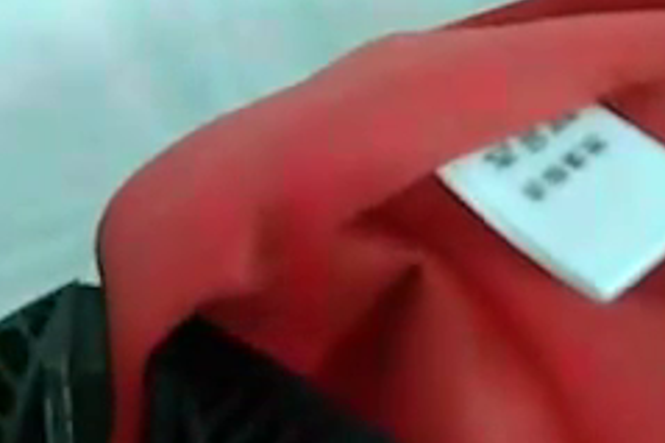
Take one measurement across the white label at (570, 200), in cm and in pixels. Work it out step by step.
Actual size ≈ 1.8 cm
Edge pixels: (524, 256), (633, 125)
Size in the image = √((633 - 524)² + (256 - 125)²) = 170 px
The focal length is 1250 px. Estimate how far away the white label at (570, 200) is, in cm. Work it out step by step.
Depth = focal length × actual size / size in the image = 1250 × 1.8 / 170 = 13.2 cm
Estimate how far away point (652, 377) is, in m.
0.14
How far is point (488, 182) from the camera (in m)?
0.14
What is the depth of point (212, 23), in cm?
16.0
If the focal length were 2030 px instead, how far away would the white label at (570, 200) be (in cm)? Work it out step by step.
Depth = focal length × actual size / size in the image = 2030 × 1.8 / 170 = 21.5 cm
